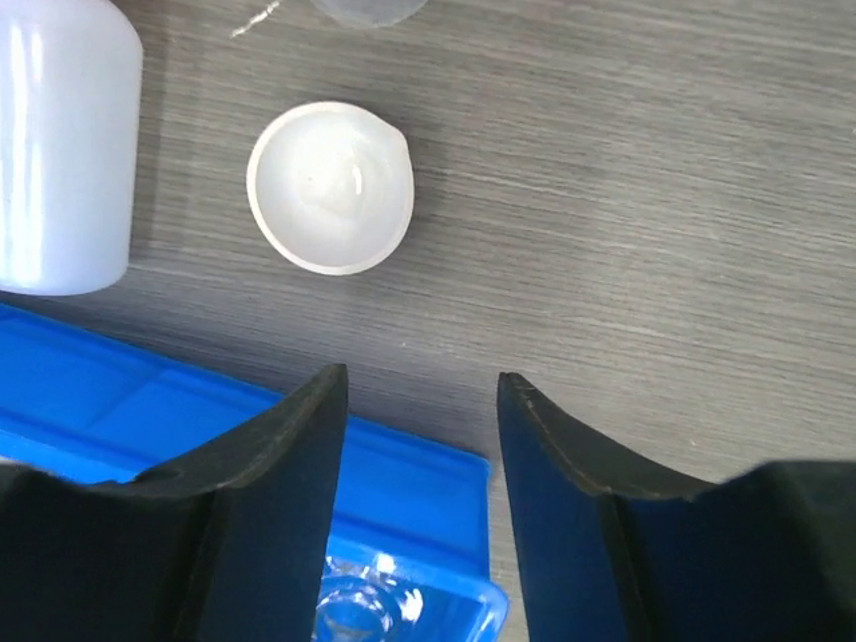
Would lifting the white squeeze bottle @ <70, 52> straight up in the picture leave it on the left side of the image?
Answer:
yes
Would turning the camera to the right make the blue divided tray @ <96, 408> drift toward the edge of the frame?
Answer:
yes
